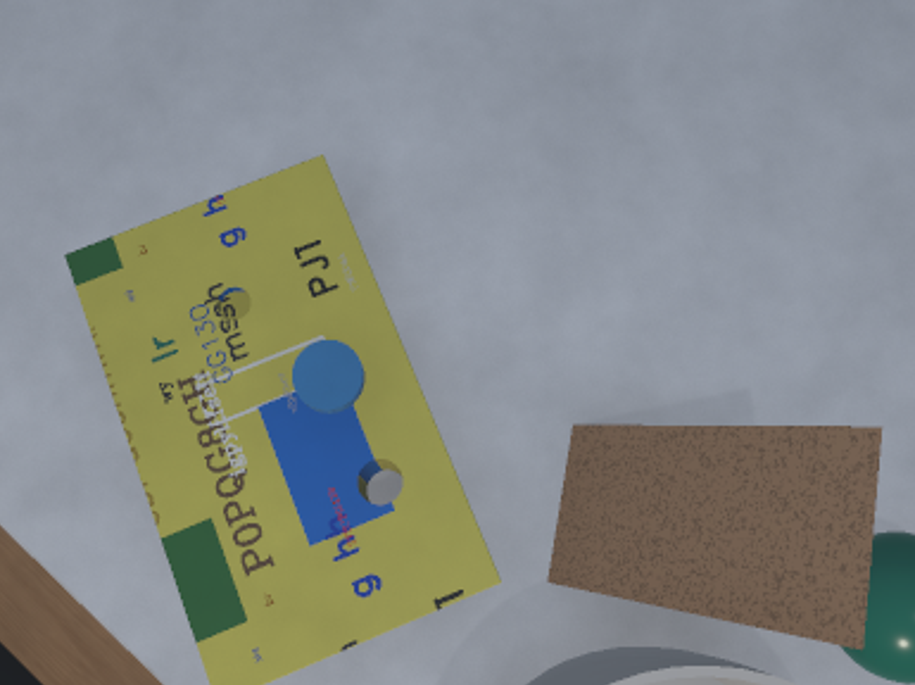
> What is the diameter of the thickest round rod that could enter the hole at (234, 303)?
Approx. 1.6 centimetres.
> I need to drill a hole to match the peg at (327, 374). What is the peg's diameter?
Approx. 3.2 centimetres.
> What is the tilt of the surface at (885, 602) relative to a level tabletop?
Approx. 36°.
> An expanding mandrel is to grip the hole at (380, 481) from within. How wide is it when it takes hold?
Approx. 2.0 centimetres.
